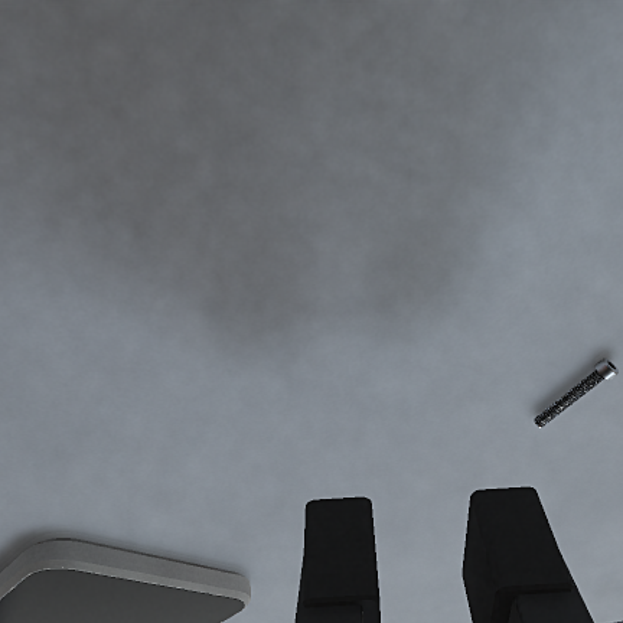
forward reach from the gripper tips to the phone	0.031 m
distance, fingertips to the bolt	0.058 m
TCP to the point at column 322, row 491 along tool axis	0.041 m
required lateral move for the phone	left
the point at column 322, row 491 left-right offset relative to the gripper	0.018 m to the left
